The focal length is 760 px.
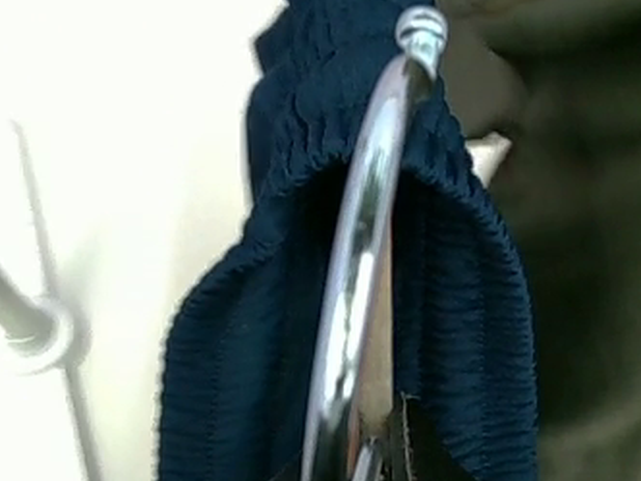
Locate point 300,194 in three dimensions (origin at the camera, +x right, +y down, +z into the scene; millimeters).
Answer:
(-4, -9, 158)

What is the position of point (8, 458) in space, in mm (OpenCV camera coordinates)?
(-206, 145, 505)

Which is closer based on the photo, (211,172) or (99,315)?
(99,315)

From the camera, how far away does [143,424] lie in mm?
515

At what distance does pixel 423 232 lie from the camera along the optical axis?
0.534ft

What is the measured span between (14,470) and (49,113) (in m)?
0.287

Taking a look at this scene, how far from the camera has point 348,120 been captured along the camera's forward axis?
0.495 feet

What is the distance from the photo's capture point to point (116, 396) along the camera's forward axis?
52.5cm

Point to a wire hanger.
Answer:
(358, 228)

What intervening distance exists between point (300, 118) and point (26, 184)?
49.0 centimetres

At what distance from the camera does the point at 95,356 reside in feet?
1.771

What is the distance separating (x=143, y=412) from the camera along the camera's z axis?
20.44 inches

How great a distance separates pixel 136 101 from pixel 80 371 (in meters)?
0.231

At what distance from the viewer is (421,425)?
118 mm

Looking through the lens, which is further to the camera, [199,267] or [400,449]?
[199,267]

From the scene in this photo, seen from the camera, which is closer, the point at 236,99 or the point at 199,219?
the point at 199,219

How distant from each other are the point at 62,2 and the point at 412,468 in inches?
26.76

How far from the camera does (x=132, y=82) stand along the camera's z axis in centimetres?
65.1
